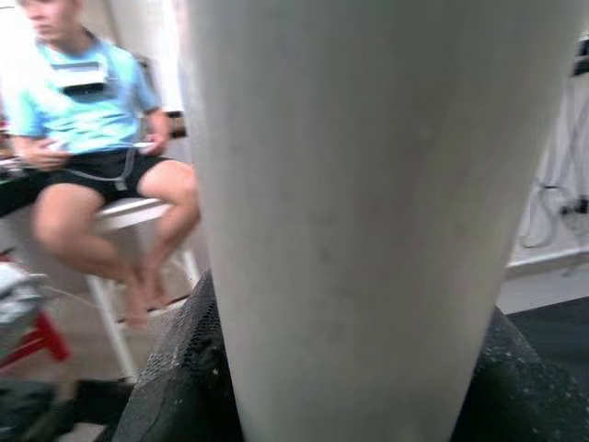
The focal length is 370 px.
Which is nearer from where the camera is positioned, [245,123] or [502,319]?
[245,123]

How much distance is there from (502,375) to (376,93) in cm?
5.0

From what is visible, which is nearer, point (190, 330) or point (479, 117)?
point (479, 117)

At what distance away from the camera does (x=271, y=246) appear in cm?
5.2

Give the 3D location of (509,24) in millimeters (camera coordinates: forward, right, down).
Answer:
(41, 23, -21)

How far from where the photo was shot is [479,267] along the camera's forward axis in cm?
5.3

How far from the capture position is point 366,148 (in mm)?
44

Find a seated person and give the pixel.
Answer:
(88, 120)

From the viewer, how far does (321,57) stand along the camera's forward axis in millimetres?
42

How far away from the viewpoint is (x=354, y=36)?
41mm

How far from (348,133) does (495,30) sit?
0.02 m

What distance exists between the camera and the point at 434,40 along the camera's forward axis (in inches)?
1.58

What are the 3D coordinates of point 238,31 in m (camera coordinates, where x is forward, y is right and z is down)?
(0.044, -0.006, -0.022)

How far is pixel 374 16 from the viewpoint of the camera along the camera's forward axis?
4.0 cm

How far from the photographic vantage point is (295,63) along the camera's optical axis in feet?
0.14

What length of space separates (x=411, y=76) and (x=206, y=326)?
50 millimetres
